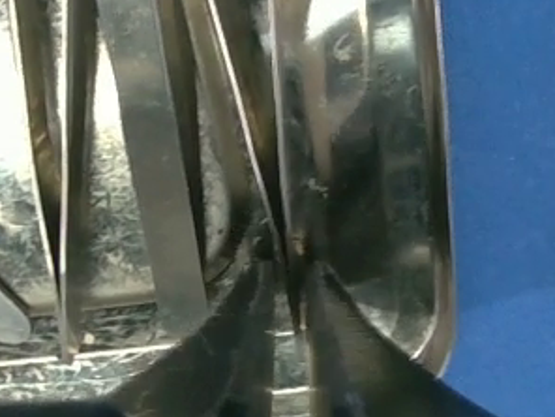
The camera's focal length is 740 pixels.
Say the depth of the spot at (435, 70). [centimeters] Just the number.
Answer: 12.0
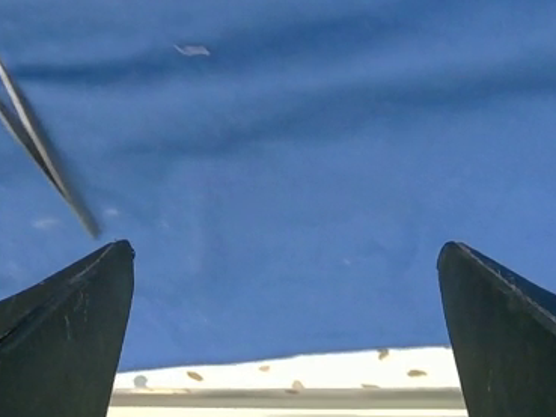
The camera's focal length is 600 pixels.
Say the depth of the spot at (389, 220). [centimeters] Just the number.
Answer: 30.7
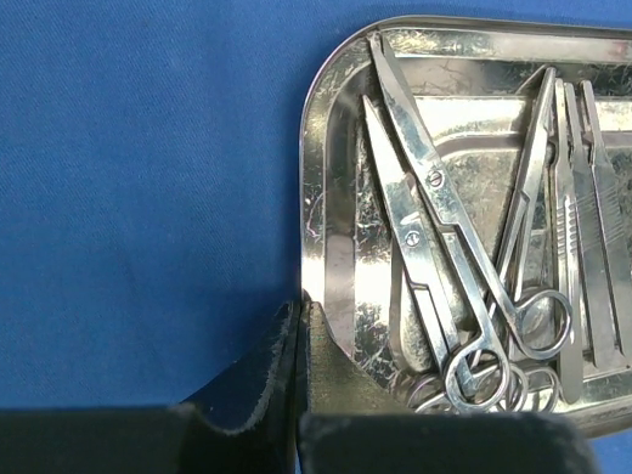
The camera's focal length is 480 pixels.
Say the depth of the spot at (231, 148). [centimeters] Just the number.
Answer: 13.5
